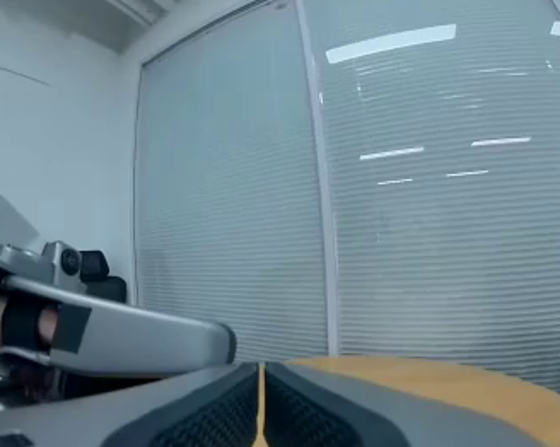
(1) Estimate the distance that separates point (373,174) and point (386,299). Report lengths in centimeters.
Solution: 42.7
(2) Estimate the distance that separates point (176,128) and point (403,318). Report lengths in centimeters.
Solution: 133.5
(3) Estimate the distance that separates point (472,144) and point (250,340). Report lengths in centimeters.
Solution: 109.9
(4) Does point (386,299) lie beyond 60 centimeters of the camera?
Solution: Yes.
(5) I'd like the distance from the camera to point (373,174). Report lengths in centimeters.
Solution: 87.1
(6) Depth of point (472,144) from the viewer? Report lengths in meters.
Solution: 0.737
